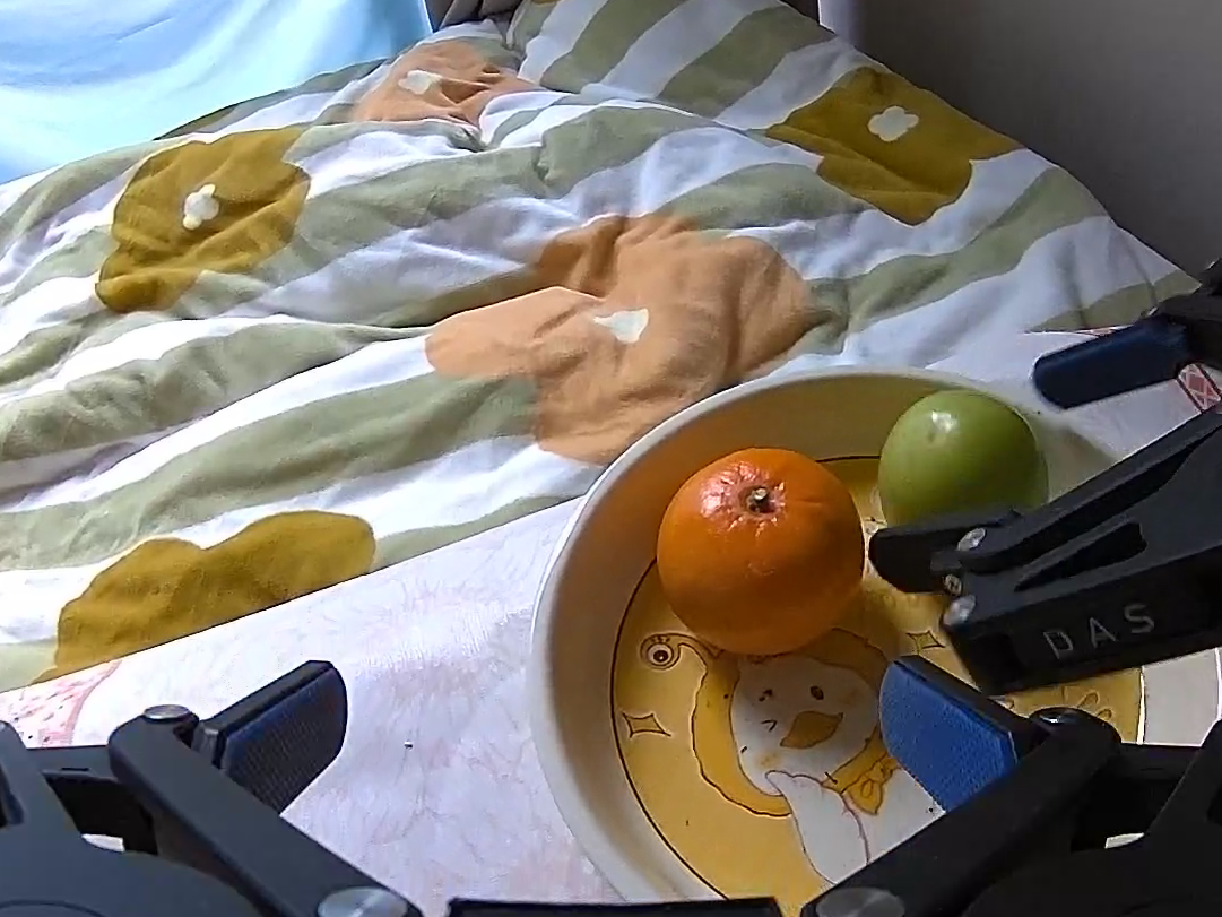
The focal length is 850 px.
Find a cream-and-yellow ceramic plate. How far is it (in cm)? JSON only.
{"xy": [703, 770], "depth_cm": 22.2}
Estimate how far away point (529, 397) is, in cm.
57.4
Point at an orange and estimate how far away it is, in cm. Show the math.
Position in the image: (760, 541)
Edges: (760, 448), (760, 654)
Size in the image = 654 - 448 = 206 px
Real size ≈ 5.8 cm
Depth = focal length · real size / size in the image = 850 · 5.8 / 206 = 23.9 cm
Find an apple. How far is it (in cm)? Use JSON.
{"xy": [961, 449], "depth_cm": 22.6}
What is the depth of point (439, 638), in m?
0.267
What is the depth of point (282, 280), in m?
0.690
